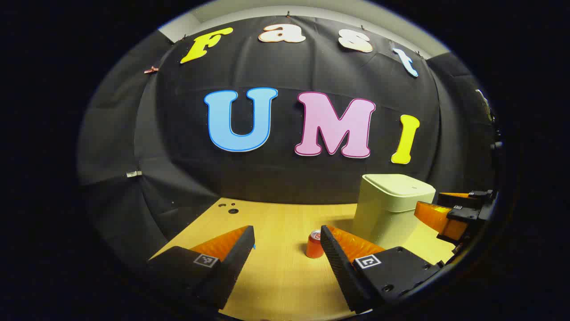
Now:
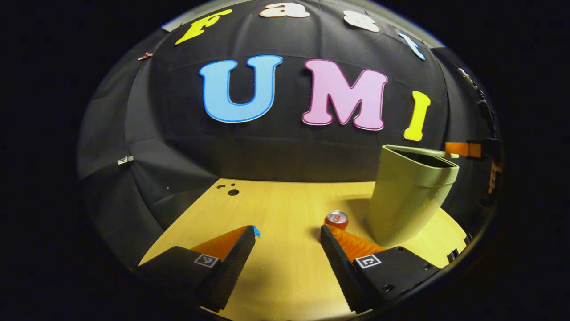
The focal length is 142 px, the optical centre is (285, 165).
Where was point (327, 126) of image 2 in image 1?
[317, 156]
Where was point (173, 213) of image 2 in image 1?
[177, 225]
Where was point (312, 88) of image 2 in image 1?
[304, 121]
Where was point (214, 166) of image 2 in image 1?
[216, 187]
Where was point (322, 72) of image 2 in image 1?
[313, 105]
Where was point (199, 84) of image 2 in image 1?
[204, 111]
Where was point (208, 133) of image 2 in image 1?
[212, 157]
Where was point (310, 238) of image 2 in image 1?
[300, 252]
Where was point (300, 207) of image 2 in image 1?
[292, 226]
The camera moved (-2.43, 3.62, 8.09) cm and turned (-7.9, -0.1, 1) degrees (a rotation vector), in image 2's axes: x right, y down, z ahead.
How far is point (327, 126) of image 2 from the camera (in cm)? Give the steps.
Same point in image 1: (317, 156)
Lens distortion: too large to triangulate
Estimated depth ≈ 51.3 cm
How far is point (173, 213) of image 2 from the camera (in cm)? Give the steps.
Same point in image 1: (177, 225)
Lens distortion: too large to triangulate
Estimated depth ≈ 56.1 cm
